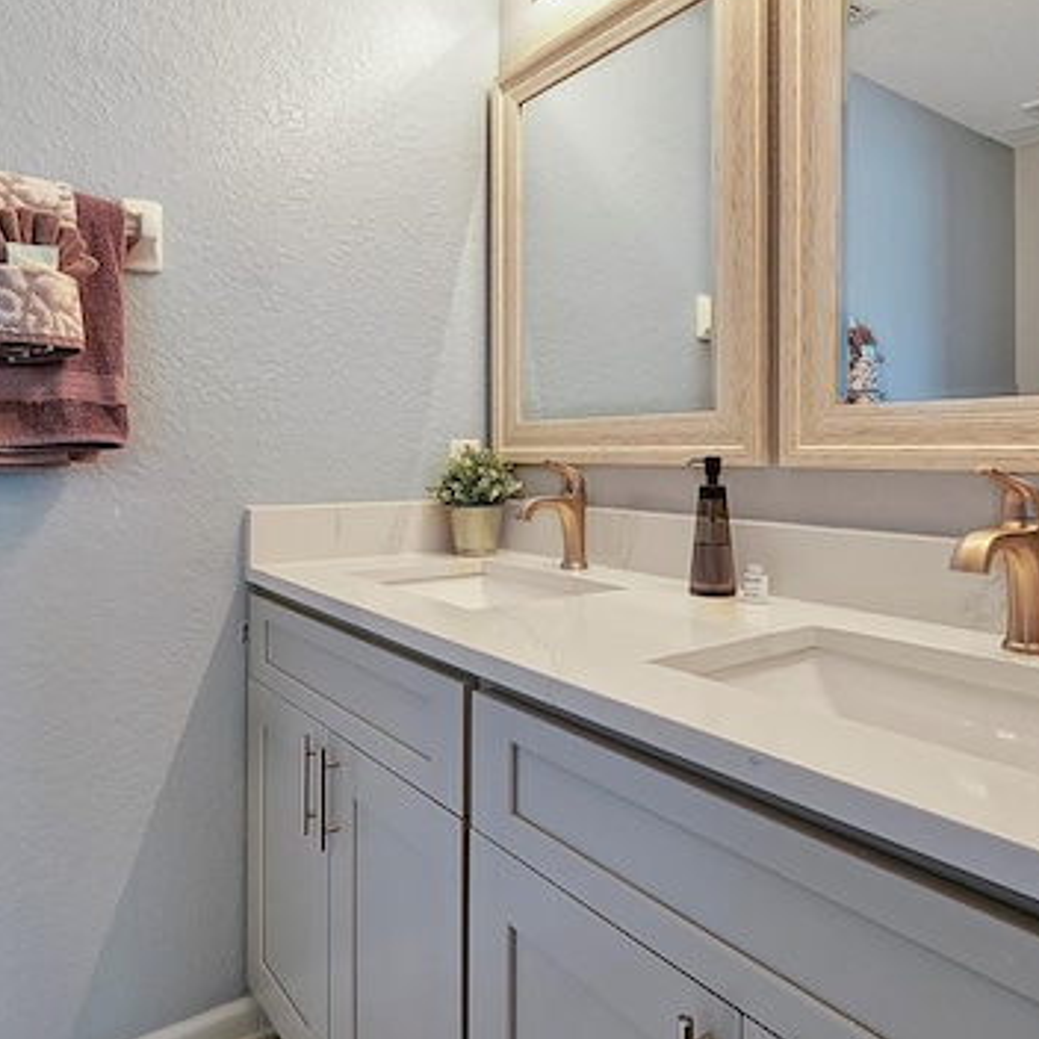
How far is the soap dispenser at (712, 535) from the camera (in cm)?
121.6
